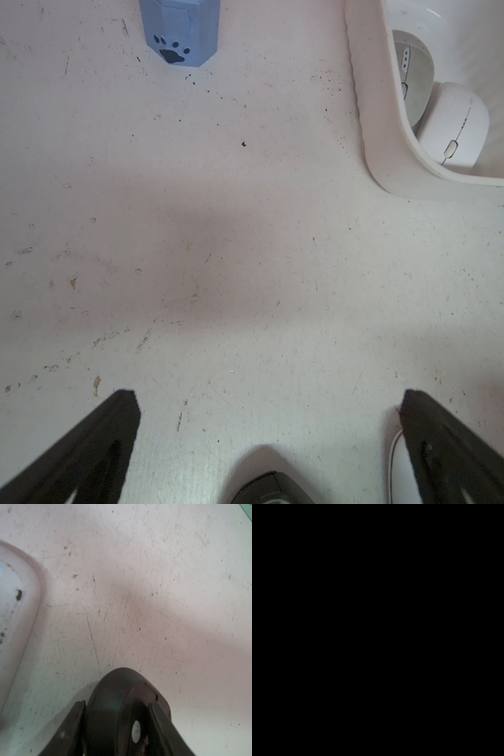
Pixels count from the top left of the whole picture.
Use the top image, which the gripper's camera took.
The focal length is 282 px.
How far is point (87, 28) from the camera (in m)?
0.227
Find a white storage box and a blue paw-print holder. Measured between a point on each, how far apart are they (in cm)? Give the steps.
White storage box: at (386, 144), depth ≈ 22.5 cm
Blue paw-print holder: at (179, 39), depth ≈ 21.7 cm
Gap in the image plane ≈ 17.9 cm
Depth gap = 22.5 − 21.7 = 0.8 cm
Straight-line distance = √(gap in the image plane² + depth gap²) = √(17.9² + 0.8²) = 17.9 cm
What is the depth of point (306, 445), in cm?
20.0
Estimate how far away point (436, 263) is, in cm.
26.0
